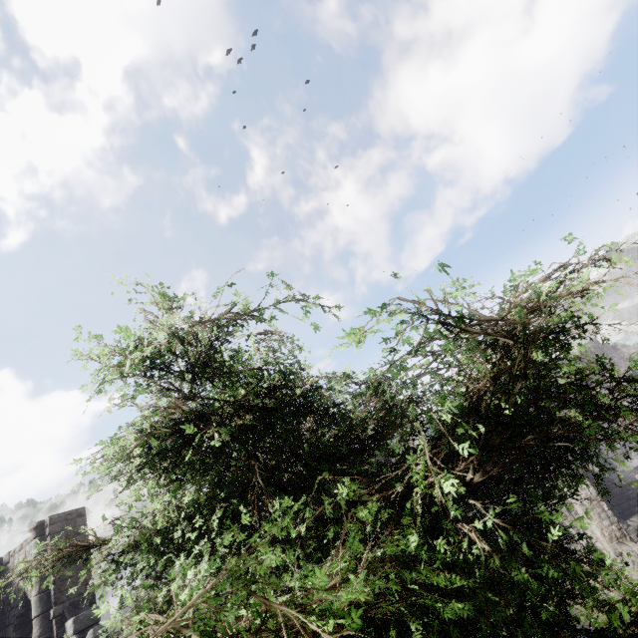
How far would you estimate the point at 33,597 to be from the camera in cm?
1238

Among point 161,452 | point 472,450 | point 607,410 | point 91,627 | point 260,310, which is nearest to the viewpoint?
point 472,450

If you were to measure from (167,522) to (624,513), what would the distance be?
3162 cm

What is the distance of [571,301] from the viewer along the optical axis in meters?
3.36

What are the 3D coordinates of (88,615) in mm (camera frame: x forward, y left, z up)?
(11172, 8082, -10386)

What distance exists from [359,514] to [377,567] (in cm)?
40

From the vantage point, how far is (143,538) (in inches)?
181

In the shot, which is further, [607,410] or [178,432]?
[607,410]

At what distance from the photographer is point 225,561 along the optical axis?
442cm

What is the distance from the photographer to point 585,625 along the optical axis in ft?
49.7

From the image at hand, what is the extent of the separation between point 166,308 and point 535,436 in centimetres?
358

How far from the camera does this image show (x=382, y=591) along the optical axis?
6.41ft

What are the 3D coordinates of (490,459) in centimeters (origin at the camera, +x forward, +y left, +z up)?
(304, -164, -134)

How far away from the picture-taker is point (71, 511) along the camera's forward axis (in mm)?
13109

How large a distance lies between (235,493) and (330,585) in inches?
113

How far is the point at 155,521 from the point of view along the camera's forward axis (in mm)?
5051

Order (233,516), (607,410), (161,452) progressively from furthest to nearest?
1. (233,516)
2. (607,410)
3. (161,452)

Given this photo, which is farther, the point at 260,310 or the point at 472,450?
the point at 260,310

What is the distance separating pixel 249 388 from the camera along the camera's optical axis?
4055 millimetres

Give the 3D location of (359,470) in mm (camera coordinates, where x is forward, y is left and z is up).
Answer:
(3252, -412, -1540)

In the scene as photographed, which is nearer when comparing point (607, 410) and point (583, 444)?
point (583, 444)

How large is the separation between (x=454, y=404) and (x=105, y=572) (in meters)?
4.99

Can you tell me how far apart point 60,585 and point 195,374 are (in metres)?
14.6
